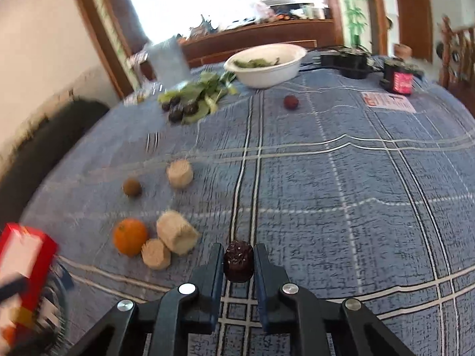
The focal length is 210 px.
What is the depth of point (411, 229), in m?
0.115
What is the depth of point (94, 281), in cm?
15.3
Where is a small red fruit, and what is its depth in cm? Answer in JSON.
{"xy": [290, 102], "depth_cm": 25.3}
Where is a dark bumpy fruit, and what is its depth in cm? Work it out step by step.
Pixel: (238, 261)
Endpoints: (239, 240), (239, 283)
Size in the image = 283 − 240 = 43 px
Physical size ≈ 2.5 cm
Depth = focal length × physical size / size in the image = 210 × 2.5 / 43 = 12.2 cm
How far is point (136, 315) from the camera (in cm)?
6.2
